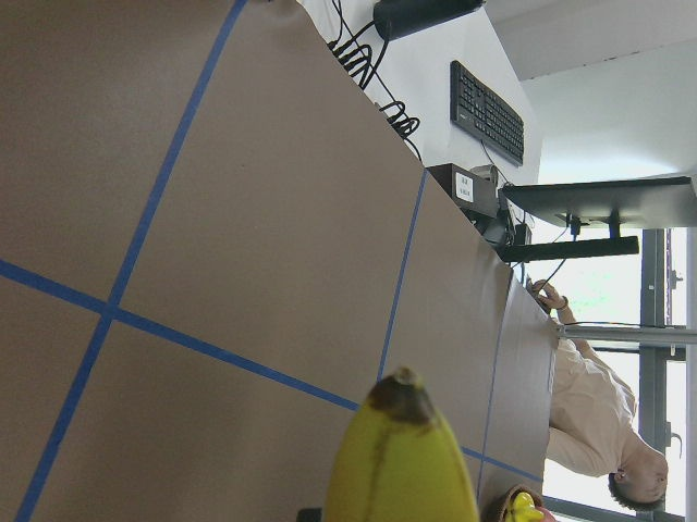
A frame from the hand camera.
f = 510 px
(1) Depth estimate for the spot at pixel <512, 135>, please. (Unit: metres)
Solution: 1.421 m
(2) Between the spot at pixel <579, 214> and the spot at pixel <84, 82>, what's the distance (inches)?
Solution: 40.1 in
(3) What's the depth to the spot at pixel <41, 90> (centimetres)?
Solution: 37.1 cm
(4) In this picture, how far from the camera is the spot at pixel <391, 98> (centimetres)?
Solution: 89.6 cm
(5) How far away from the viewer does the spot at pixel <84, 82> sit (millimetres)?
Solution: 396 mm
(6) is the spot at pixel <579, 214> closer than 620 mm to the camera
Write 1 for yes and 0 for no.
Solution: 0
